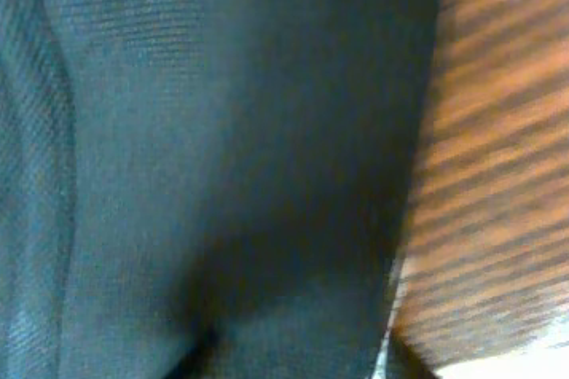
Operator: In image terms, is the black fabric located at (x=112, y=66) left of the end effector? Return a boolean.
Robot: true
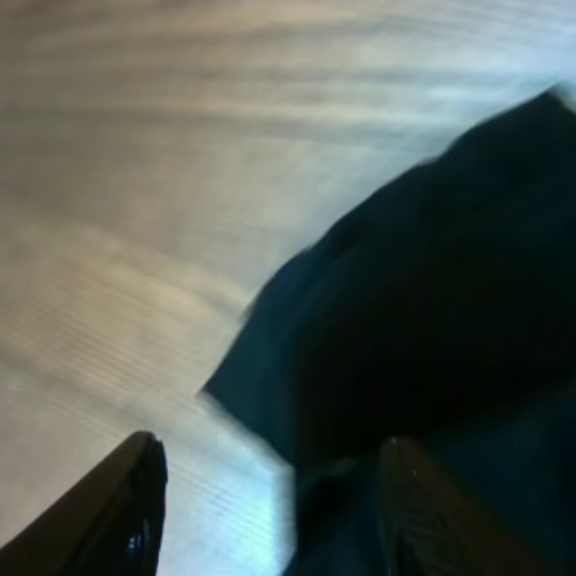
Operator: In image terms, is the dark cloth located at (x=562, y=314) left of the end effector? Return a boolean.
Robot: false
